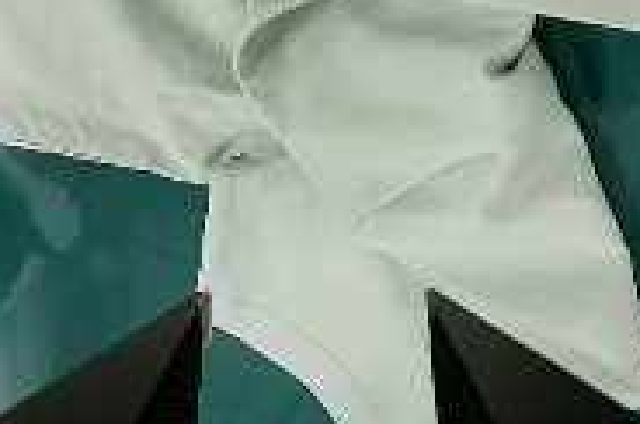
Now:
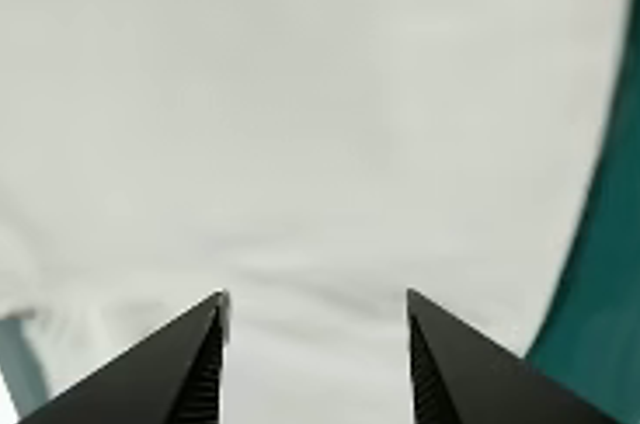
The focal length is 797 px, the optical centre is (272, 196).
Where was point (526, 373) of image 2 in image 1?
on the gripper
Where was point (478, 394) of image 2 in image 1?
on the gripper
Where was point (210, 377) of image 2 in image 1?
on the gripper
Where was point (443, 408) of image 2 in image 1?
on the gripper
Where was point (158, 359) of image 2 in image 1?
on the gripper
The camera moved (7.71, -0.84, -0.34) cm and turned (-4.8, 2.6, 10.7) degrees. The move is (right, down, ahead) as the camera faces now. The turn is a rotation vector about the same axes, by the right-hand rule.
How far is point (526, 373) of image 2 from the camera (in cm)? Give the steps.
Same point in image 1: it moves with the camera, so can't triangulate
Estimated depth ≈ 12.9 cm
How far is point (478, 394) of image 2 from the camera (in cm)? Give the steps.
Same point in image 1: it moves with the camera, so can't triangulate
Estimated depth ≈ 13.1 cm
